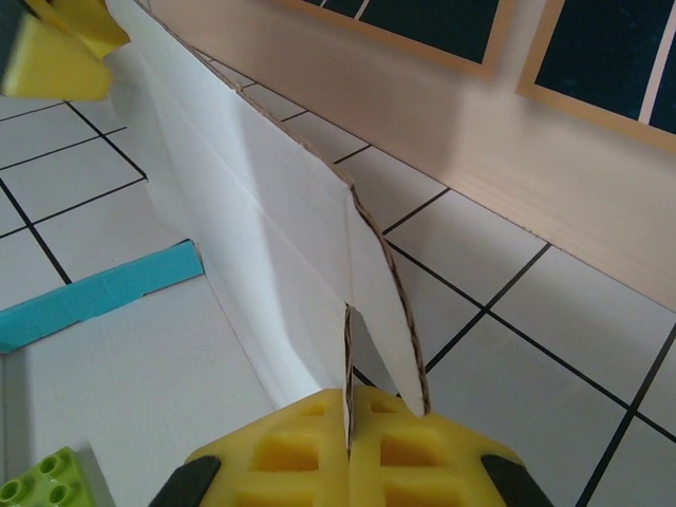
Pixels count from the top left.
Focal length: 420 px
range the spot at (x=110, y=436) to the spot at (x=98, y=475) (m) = 0.019
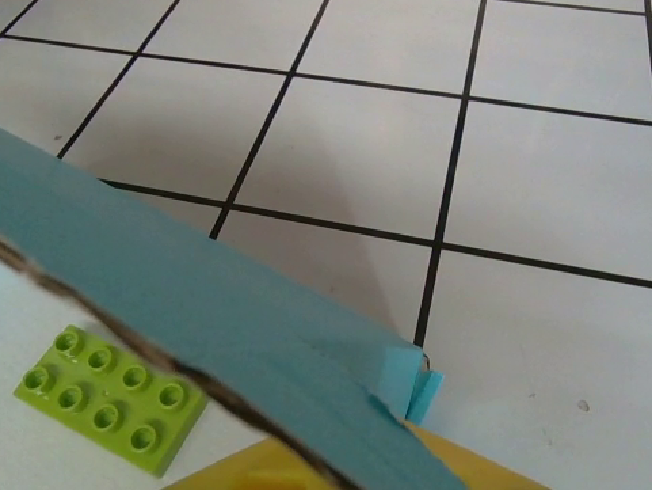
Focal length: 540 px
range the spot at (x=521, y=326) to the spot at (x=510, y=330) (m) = 0.005
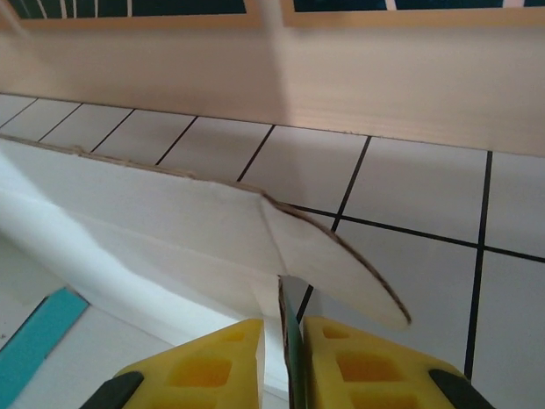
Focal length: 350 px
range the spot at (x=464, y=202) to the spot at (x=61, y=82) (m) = 0.509
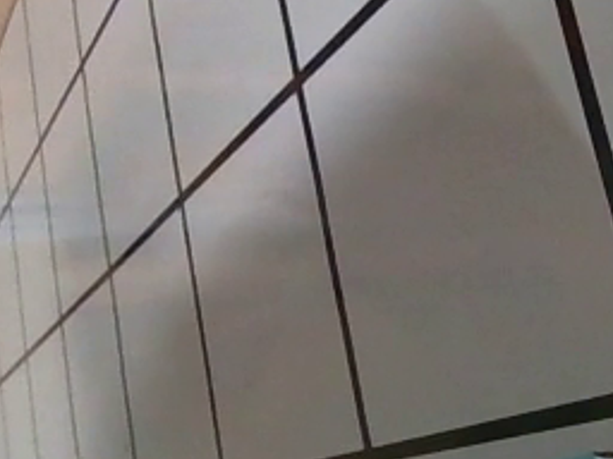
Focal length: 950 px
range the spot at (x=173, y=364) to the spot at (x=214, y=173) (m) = 0.084
